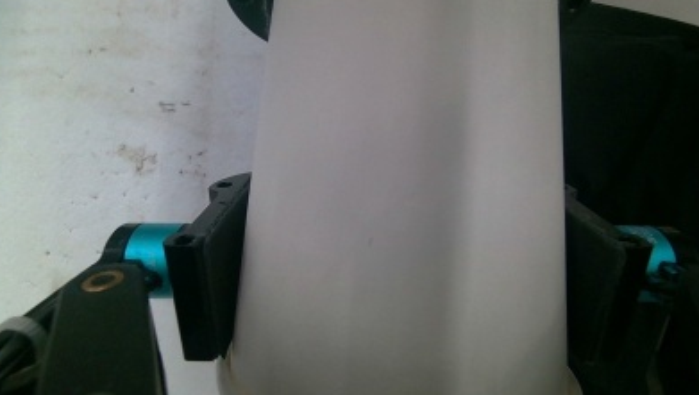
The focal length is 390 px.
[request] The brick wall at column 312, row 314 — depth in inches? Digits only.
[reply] Can't see any brick wall.
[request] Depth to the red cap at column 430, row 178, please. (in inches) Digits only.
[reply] Red cap not found.
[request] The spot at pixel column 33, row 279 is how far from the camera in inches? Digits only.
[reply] 7.8
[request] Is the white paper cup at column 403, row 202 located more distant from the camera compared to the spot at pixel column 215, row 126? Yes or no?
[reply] No.
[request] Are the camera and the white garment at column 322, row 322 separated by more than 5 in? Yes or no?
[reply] Not in the image.
